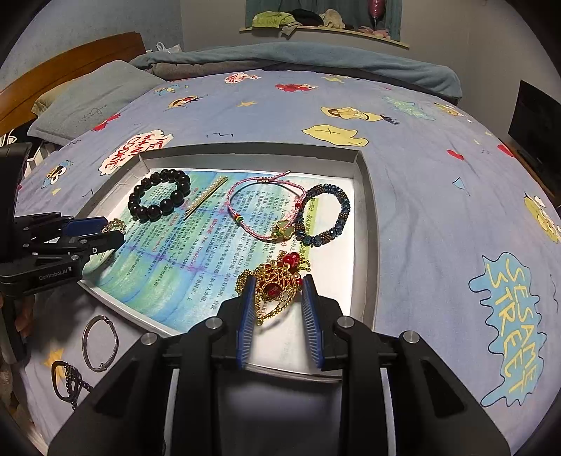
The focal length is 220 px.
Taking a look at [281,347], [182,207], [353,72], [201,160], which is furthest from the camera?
[353,72]

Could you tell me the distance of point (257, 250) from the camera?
16.4 centimetres

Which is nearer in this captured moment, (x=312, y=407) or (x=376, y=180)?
(x=312, y=407)

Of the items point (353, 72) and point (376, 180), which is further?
point (353, 72)

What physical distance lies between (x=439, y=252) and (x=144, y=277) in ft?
0.815

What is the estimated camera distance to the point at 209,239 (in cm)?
17.4

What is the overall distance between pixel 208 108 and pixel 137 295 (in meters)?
0.461

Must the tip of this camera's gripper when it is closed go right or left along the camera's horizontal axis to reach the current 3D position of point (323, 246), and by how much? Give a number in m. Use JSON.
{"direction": "right", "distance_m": 0.033}

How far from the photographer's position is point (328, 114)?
0.368 metres

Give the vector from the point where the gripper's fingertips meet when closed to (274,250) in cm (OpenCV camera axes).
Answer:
(-0.4, -2.0, 3.3)

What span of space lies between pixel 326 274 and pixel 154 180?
0.762 ft

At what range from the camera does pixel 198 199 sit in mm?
206

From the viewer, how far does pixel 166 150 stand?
0.242 meters

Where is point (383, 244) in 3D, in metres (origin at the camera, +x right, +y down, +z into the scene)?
(0.084, 0.012, 0.157)

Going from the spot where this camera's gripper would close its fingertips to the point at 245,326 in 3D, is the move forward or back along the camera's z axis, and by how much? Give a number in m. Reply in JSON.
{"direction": "back", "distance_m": 0.051}

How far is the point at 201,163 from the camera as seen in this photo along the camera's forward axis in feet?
0.795

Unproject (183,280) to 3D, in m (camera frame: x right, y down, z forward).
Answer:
(-0.070, 0.038, 0.148)

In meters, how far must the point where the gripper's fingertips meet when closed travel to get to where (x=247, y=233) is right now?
0.063

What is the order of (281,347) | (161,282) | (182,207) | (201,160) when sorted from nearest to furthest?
(281,347)
(161,282)
(182,207)
(201,160)

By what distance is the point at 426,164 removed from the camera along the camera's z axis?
9.52 inches

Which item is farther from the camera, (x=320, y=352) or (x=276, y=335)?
(x=276, y=335)

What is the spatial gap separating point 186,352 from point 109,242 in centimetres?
16.7

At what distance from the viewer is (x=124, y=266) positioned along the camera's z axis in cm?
15.7

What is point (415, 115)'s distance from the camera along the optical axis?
39.7cm

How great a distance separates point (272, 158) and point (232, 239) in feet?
0.327

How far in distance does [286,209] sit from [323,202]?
0.112ft

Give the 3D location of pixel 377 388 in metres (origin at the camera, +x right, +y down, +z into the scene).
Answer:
(0.028, 0.044, 0.043)
